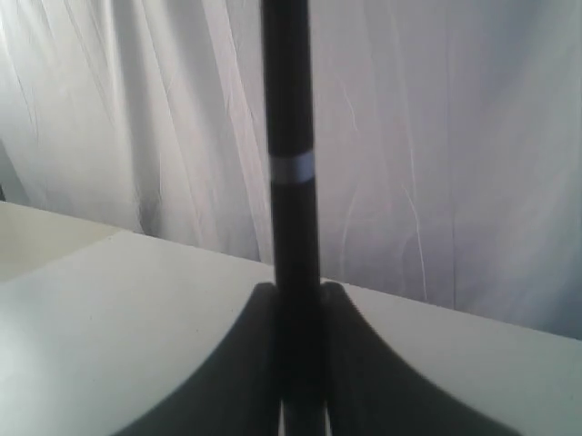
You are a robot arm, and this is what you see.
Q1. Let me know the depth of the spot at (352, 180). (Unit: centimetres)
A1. 78.7 cm.

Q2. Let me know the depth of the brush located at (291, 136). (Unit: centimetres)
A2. 9.0 cm.

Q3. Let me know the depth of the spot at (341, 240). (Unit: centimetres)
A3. 85.3 cm.

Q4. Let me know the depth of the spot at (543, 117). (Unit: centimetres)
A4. 55.3 cm.

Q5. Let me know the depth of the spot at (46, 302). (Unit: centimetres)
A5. 85.3 cm.

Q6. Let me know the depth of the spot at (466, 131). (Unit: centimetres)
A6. 62.3 cm.

